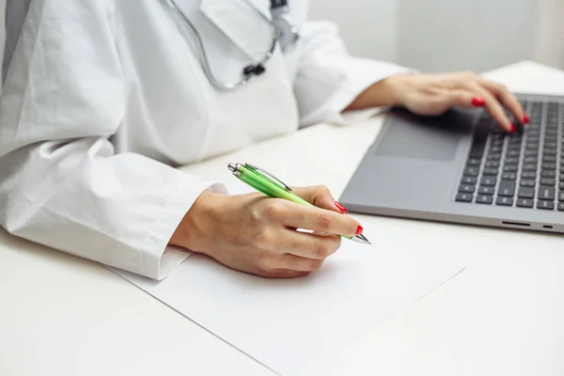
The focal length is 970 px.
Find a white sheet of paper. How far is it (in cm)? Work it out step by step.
Position in the image: (303, 301)
Edges: (117, 273), (461, 270)
Size in pixels = √((461 − 117)² + (273 − 270)²) = 344 px
Actual size ≈ 27.3 cm
Depth = focal length × actual size / size in pixels = 970 × 27.3 / 344 = 77.0 cm
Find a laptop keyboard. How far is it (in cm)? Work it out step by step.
Position in the image: (518, 162)
Edges: (465, 202), (563, 124)
Size in pixels = √((563 − 465)² + (202 − 124)²) = 125 px
Actual size ≈ 12.1 cm
Depth = focal length × actual size / size in pixels = 970 × 12.1 / 125 = 93.9 cm
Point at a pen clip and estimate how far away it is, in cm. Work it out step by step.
Position in the image: (268, 175)
Edges: (244, 164), (290, 188)
Size in pixels = √((290 − 244)² + (188 − 164)²) = 52 px
Actual size ≈ 4.2 cm
Depth = focal length × actual size / size in pixels = 970 × 4.2 / 52 = 78.3 cm
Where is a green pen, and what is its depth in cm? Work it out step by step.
Position in the image: (274, 188)
Edges: (229, 164), (368, 242)
Size in pixels = √((368 − 229)² + (242 − 164)²) = 159 px
Actual size ≈ 12.9 cm
Depth = focal length × actual size / size in pixels = 970 × 12.9 / 159 = 78.7 cm
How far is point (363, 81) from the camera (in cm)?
115.3
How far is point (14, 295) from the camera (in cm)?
79.0
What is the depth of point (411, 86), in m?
1.135
